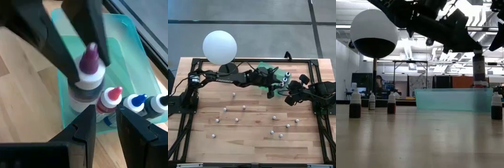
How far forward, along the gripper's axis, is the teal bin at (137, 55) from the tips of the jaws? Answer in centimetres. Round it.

30

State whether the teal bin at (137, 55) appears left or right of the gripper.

right

